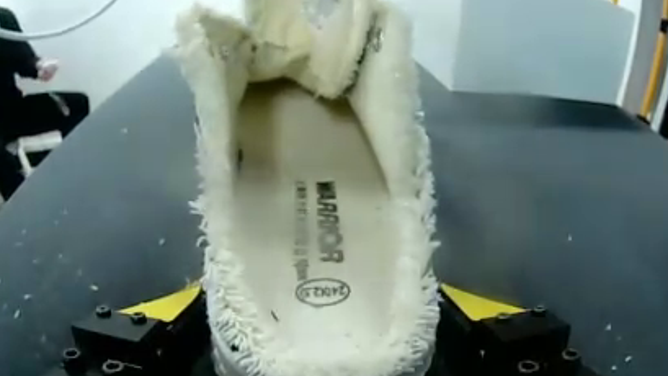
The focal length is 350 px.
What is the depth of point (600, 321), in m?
0.106
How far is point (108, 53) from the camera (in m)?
1.383
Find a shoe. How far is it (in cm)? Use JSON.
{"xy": [293, 358], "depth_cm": 7.0}
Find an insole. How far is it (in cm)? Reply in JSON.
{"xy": [302, 282], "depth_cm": 11.1}
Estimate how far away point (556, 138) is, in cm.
25.8
